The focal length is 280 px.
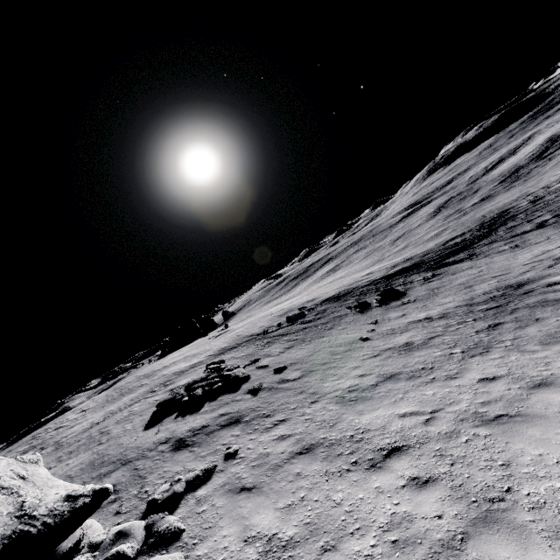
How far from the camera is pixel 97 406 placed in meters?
25.9

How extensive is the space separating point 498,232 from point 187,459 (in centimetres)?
3189

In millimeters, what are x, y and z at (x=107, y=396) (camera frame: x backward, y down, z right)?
(-28484, 11883, -17580)

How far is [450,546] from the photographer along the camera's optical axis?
395 cm

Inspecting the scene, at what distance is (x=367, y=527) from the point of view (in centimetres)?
468

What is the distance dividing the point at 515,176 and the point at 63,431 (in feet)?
223

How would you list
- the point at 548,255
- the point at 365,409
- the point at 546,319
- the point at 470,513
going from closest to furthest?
the point at 470,513, the point at 365,409, the point at 546,319, the point at 548,255

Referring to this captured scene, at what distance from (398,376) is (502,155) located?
88.3 m

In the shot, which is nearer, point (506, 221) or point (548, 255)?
point (548, 255)

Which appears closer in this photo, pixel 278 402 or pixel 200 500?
pixel 200 500

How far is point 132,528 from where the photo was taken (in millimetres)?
6188

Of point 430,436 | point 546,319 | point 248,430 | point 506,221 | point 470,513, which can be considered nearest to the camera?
point 470,513

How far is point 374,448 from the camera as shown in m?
6.57

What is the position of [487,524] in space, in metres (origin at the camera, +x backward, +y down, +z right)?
(-4.07, 3.55, 3.02)

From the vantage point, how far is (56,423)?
26.3m

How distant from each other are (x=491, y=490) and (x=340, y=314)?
18441 mm

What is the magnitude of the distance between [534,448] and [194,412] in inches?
470

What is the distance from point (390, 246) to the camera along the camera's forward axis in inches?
2148

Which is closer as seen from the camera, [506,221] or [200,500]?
[200,500]

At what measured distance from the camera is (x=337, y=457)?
6711mm

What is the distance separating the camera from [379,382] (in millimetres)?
9898

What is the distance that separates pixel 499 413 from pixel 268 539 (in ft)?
18.2

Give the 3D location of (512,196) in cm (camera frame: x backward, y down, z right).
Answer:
(-3638, -1086, 3018)
